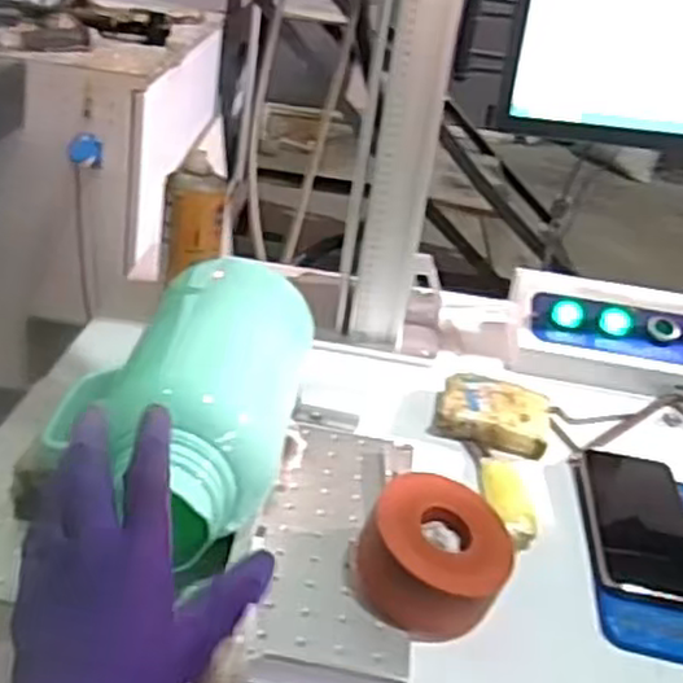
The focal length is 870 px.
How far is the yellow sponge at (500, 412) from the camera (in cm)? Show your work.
Endpoints: (435, 405), (552, 429)
Actual size: about 11.2 cm
Size in the image = sqrt((552 - 435)^2 + (429 - 405)^2) = 119 px
Distance from the camera = focal length * actual size / size in the image = 870 * 11.2 / 119 = 81.9 cm
